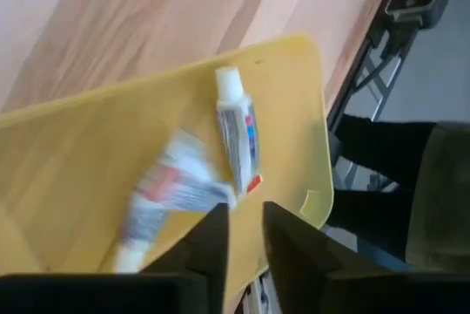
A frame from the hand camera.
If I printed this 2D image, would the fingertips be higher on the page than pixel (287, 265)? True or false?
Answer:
true
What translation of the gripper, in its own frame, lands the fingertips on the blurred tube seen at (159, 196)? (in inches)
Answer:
2.0 inches left, 1.2 inches down, 2.7 inches forward
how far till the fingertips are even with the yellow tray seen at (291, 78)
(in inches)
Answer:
about 6.3 inches
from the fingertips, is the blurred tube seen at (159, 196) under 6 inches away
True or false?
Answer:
true
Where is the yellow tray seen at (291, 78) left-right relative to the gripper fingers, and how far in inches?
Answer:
2.0 inches right
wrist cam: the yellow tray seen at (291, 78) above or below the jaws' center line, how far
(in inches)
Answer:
1.5 inches up
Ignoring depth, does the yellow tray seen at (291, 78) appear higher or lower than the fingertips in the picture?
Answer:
higher
